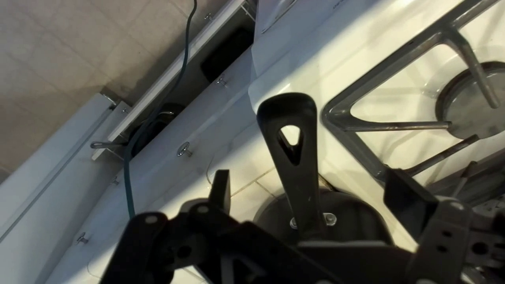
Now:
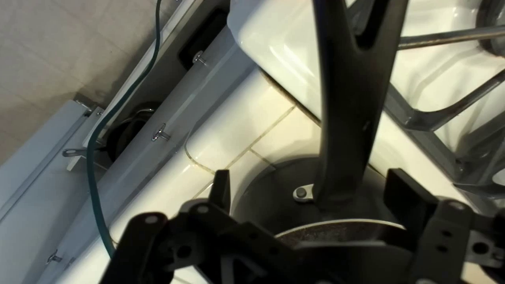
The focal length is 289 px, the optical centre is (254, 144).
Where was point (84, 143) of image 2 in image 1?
[109, 137]
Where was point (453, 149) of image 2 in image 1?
hidden
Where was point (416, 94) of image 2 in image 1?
[388, 151]
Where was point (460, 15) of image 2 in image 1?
[423, 101]
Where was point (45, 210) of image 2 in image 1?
[71, 194]
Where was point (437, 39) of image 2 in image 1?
[395, 127]
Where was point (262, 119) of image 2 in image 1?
[266, 162]
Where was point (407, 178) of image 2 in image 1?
on the gripper
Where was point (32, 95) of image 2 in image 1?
[63, 84]
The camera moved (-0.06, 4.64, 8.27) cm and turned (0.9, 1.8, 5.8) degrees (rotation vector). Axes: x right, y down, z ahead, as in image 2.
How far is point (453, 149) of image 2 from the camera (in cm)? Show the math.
Same point in image 1: hidden, so can't triangulate
Depth by eye ≈ 31.3 cm
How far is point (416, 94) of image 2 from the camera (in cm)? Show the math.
Same point in image 1: (388, 151)
Lens distortion: small
With the camera's turn undone = (388, 151) rotated by (-0.9, -1.8, -5.8) degrees = (377, 142)
Parallax in y = 142 - 94 = 48 px
Pixels from centre = 142 - 144 = -2 px
Depth = (focal length * move down - pixels from centre * move ahead) / parallax = (289 * 4.64 - (-2) * 8.27) / 48 = (1340.96 - (-16.54)) / 48 = 1357.5 / 48 = 28.3 cm
